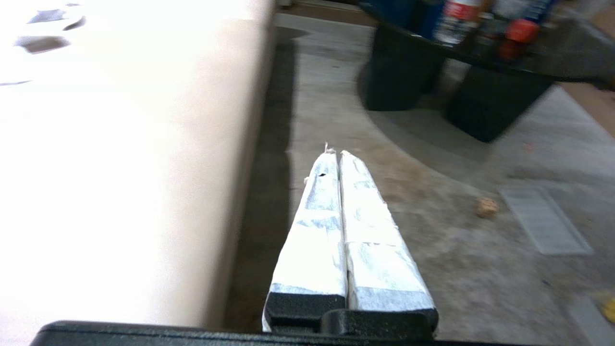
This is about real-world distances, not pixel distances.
As the crow flies, pixel column 471, row 160 to pixel column 333, row 73 is 73.2 centimetres.
The camera is separated from pixel column 393, row 135 by 123.6 centimetres.
In terms of distance to the camera, between pixel column 298, row 151 and pixel column 161, row 100 the larger belongs to pixel column 298, row 151.
As the crow flies, pixel column 393, row 135 to pixel column 298, row 151 is 40.5 centimetres.
Comparing pixel column 333, row 73 with pixel column 406, row 58, the object at greater depth is pixel column 333, row 73.
The Euclidean distance from pixel column 161, row 100 to pixel column 131, row 159 measures 13.2 centimetres.
Between pixel column 131, row 159 and pixel column 471, row 160, the one closer to the camera is pixel column 131, row 159.
